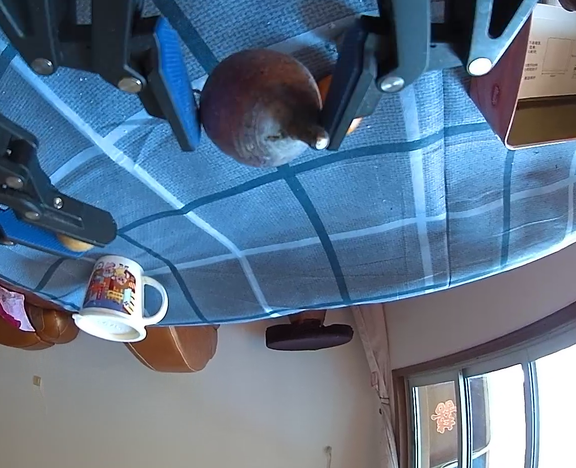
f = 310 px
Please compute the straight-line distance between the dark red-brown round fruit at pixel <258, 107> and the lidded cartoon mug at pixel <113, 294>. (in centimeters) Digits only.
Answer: 33.0
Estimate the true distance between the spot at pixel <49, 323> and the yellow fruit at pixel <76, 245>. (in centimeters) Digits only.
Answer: 239.1
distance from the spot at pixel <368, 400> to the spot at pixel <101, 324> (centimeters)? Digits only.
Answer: 240.4
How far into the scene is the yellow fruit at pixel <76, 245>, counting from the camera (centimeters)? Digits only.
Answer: 13.0
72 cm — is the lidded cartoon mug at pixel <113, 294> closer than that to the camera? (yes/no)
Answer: yes
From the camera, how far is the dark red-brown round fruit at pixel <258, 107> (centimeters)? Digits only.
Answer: 9.9
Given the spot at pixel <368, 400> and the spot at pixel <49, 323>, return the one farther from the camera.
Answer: spot at pixel <368, 400>
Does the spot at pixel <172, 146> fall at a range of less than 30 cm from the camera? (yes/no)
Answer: yes
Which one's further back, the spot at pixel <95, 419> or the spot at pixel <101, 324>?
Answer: spot at pixel <95, 419>
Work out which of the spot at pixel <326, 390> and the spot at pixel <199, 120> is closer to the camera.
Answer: spot at pixel <199, 120>
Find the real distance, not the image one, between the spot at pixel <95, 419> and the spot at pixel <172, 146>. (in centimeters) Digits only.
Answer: 260.8
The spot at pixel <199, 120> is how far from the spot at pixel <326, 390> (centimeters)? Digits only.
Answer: 249.0
